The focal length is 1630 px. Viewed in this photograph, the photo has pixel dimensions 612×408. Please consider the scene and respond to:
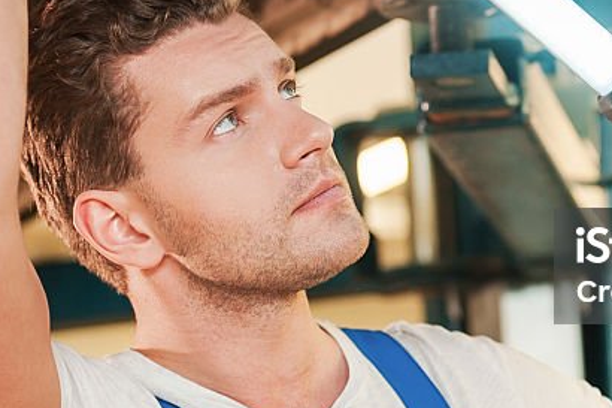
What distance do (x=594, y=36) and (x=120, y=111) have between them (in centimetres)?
46

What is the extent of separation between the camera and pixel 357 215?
1511mm

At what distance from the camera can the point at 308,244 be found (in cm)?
148

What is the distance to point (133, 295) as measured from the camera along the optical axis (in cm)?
163

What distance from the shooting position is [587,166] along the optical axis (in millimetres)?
2465

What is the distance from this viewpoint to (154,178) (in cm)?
153

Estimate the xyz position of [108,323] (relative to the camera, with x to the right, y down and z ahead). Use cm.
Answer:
(-38, 23, 317)

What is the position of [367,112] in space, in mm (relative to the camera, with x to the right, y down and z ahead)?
(209, -307, 5489)

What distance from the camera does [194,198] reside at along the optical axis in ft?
4.95

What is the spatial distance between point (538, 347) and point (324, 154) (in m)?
1.23

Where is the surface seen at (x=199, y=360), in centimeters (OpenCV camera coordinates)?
(-10, 15, 155)

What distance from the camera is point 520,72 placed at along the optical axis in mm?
2394

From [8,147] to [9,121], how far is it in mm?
18

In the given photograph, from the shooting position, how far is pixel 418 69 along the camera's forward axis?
7.41ft

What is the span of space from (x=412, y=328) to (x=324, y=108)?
3.94 meters

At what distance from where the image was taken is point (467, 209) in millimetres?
3158

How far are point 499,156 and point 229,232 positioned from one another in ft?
3.32

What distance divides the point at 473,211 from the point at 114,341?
1.80 meters
